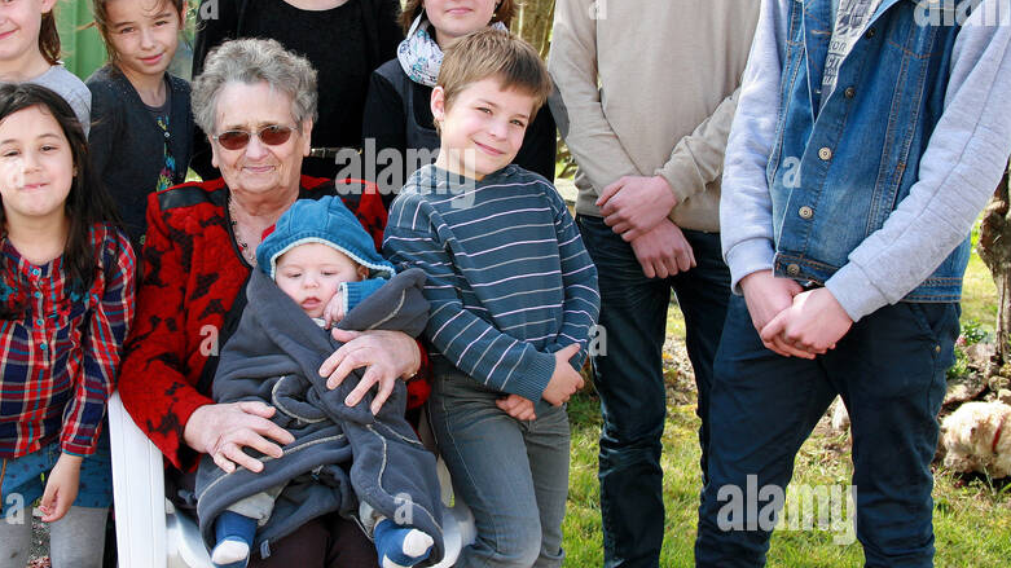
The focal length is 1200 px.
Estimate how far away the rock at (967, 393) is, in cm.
495.7
